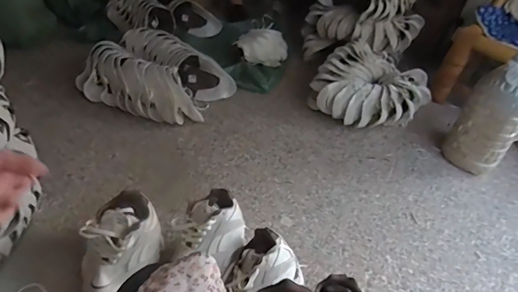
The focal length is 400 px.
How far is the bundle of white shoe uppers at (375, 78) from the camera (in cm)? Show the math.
Opposite edges: (319, 66), (415, 112)
Real span ≈ 40.9 cm
Apparent span = √((415 − 319)² + (112 − 66)²) = 106 px
Depth = focal length × real span / apparent span = 400 × 40.9 / 106 = 154.3 cm
